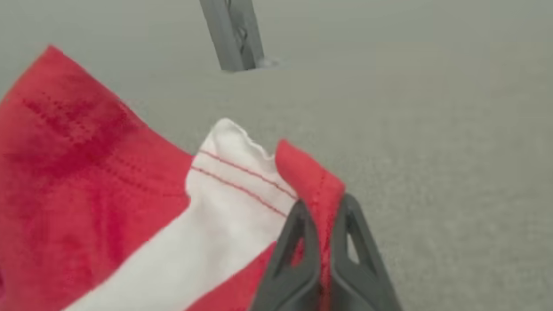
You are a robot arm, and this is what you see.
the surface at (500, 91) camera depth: 11.4 inches
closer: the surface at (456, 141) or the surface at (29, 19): the surface at (456, 141)
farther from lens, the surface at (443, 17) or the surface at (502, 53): the surface at (443, 17)
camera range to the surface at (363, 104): 12.0 inches
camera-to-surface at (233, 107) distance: 13.2 inches
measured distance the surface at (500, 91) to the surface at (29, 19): 25.0 inches
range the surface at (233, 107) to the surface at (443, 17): 18.8 inches
